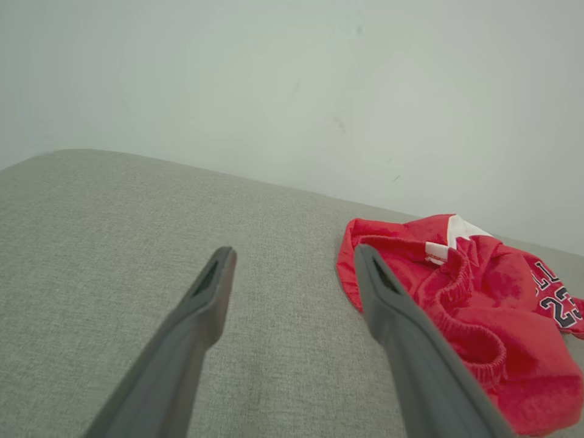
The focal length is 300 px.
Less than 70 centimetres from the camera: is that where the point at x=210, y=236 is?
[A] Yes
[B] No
A
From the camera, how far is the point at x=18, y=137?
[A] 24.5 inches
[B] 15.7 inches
A
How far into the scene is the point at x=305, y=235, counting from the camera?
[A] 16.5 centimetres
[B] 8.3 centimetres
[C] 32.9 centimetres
C
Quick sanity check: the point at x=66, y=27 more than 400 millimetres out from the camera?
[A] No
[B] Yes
B
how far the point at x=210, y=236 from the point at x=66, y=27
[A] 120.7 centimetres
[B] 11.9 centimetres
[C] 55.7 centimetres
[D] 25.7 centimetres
C
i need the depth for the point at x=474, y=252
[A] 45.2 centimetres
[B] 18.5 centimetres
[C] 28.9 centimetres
C
